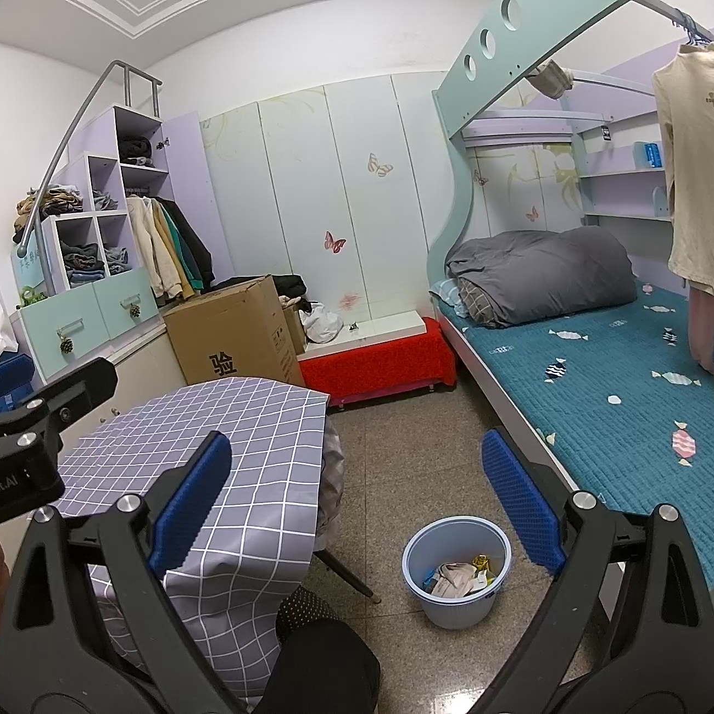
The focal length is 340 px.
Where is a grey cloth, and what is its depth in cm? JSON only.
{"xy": [530, 276], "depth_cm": 128.1}
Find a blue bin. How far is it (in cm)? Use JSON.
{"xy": [457, 539], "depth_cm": 74.1}
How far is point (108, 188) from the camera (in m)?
1.19
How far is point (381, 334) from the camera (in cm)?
176.6
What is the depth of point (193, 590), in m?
0.25
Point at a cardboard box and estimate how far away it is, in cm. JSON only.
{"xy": [293, 316], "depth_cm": 174.6}
